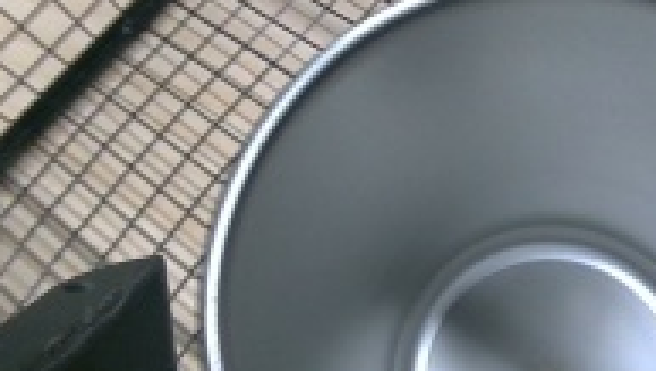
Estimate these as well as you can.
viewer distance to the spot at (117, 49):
0.265 meters
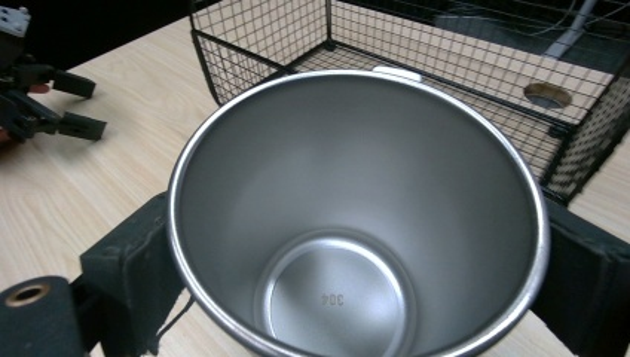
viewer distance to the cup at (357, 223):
0.114 meters
